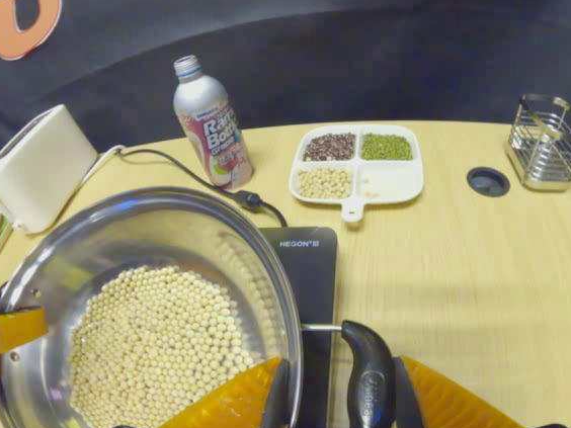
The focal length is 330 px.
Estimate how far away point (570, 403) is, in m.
0.189
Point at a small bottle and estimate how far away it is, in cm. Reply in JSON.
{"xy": [204, 110], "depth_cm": 31.9}
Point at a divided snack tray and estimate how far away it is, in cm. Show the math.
Position in the image: (384, 178)
Edges: (291, 173), (422, 173)
Size in the image = 422 − 291 = 131 px
Real size ≈ 16.2 cm
Distance from the camera = focal length × real size ÷ size in the image = 330 × 16.2 ÷ 131 = 40.8 cm
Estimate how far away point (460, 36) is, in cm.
43.0
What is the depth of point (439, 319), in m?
0.266
